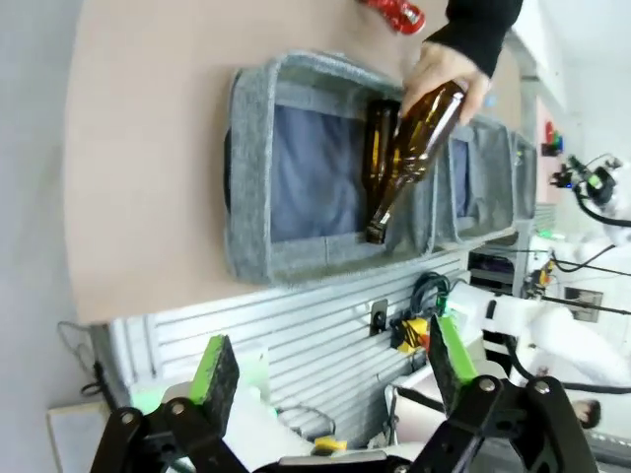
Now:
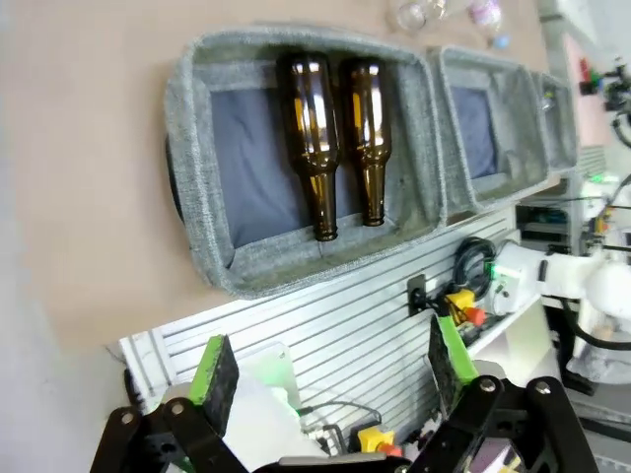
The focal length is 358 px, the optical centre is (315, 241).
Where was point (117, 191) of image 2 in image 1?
[170, 174]
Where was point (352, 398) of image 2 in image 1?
[313, 406]
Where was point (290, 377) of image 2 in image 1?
[265, 379]
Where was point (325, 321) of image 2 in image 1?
[301, 330]
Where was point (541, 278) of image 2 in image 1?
[489, 316]
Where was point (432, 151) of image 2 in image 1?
[429, 189]
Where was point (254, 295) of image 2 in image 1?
[289, 287]
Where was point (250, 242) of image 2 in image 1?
[275, 243]
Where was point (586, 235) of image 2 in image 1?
[527, 285]
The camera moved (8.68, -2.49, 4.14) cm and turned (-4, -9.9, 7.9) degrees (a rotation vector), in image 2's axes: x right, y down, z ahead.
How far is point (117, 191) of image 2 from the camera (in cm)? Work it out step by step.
Same point in image 1: (170, 174)
Lens distortion: too large to triangulate
Depth ≈ 28.4 cm
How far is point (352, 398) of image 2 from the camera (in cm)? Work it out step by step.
Same point in image 1: (313, 406)
Lens distortion: too large to triangulate
Depth ≈ 67.1 cm
